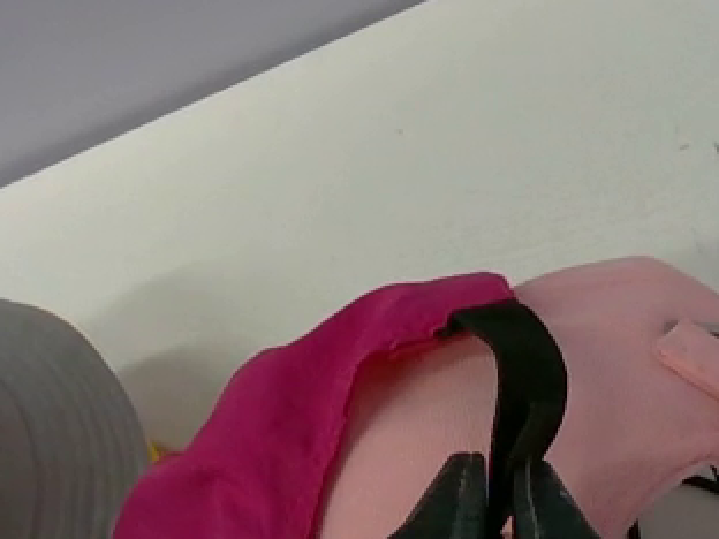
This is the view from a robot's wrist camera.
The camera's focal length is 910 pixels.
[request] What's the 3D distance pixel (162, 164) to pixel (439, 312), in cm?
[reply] I get 50.6cm.
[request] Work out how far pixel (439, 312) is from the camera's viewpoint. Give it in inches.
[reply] Estimated at 8.0in.
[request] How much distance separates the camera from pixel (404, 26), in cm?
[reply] 59.5cm, roughly.
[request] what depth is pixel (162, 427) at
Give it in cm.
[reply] The depth is 58.0cm.
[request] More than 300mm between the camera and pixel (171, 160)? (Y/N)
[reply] Y
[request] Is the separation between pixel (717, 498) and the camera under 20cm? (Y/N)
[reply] N
